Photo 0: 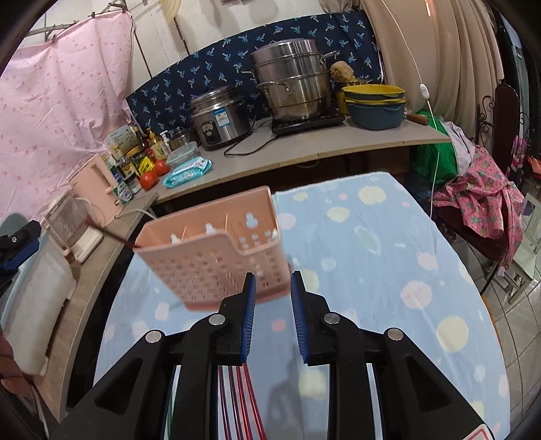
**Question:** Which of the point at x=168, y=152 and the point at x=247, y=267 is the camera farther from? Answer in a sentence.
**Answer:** The point at x=168, y=152 is more distant.

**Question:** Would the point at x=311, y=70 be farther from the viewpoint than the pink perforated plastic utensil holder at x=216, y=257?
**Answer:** Yes.

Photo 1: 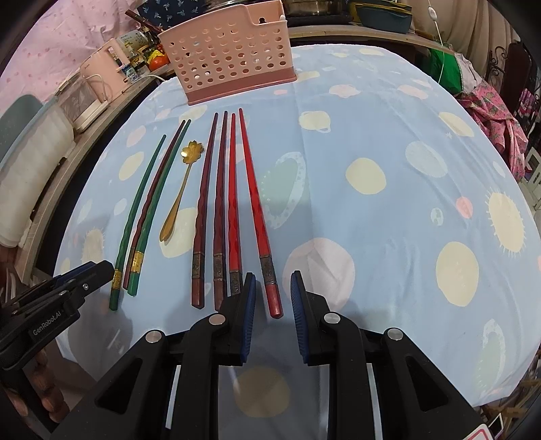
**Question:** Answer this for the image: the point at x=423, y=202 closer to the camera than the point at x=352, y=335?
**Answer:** No.

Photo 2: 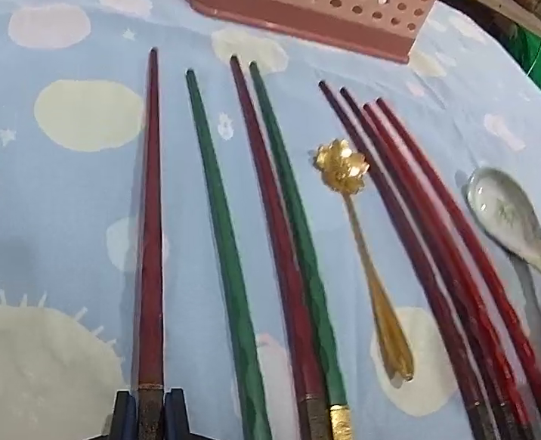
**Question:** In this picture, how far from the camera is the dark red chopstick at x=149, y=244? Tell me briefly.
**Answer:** Approximately 16 centimeters.

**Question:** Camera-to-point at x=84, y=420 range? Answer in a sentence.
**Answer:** It's roughly 12 centimeters from the lens.

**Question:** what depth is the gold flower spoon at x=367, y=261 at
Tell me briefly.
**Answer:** Somewhere near 20 centimeters.

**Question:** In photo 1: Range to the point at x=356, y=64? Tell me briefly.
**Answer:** Approximately 27 centimeters.

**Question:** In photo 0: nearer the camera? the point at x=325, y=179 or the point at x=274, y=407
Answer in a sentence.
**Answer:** The point at x=274, y=407 is closer.

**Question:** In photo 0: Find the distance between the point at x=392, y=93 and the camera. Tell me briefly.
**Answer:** About 48 centimeters from the camera.

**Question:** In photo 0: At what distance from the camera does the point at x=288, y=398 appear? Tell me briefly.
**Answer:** 18 centimeters or so.

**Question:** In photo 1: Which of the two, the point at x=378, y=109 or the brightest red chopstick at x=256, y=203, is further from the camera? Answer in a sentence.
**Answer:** The point at x=378, y=109 is deeper.

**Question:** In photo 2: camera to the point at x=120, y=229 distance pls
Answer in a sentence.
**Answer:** It's about 16 centimeters away.

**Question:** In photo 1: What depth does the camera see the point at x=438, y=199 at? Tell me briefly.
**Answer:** 13 centimeters from the camera.

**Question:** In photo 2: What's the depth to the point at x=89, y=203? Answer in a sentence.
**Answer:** The camera is 17 centimeters from the point at x=89, y=203.

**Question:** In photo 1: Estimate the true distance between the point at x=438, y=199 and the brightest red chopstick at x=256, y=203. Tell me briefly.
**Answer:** 15 centimeters or so.

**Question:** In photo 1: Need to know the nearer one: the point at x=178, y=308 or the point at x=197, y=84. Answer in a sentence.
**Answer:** It's the point at x=178, y=308.

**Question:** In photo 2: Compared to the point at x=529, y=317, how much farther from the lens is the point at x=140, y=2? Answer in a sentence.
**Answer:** The point at x=140, y=2 sits 6 centimeters further back.

